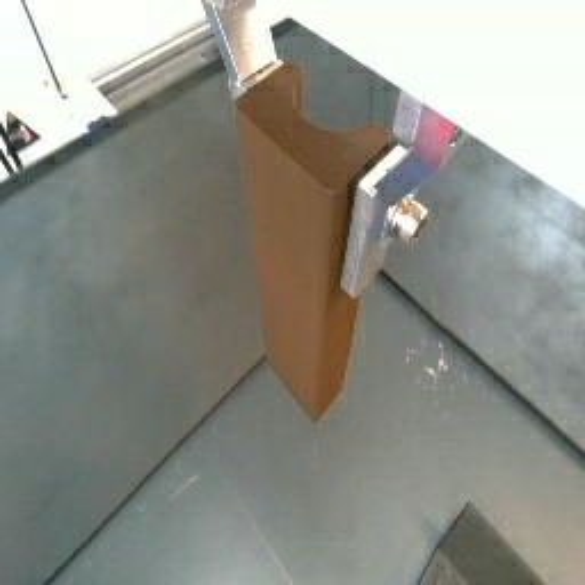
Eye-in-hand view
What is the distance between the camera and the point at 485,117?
6.9 cm
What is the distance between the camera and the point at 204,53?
79.9 cm
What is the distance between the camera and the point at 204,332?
34.7 cm
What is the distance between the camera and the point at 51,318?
28.4 cm
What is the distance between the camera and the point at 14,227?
27.1 cm
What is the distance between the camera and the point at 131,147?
31.0 cm
